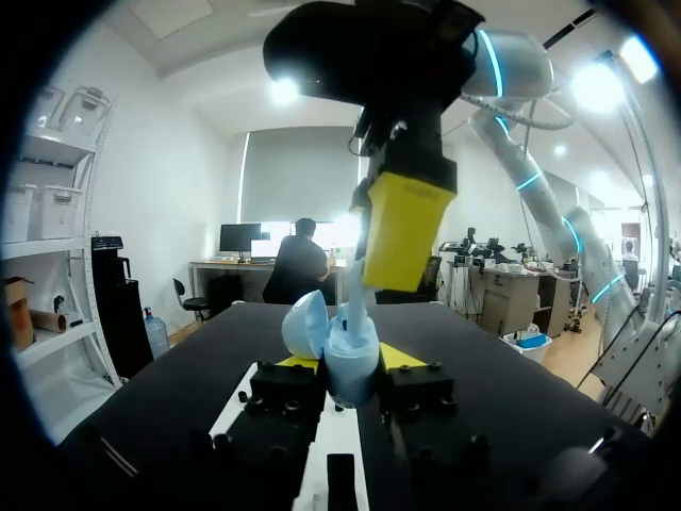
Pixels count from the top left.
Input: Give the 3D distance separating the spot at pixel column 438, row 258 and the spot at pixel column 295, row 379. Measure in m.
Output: 1.79
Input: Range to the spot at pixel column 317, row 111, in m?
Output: 2.23
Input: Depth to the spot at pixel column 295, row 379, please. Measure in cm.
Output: 7
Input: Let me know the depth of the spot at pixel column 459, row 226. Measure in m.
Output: 2.82
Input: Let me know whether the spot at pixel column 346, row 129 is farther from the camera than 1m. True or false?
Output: True.
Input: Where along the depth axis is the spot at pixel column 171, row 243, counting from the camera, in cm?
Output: 171
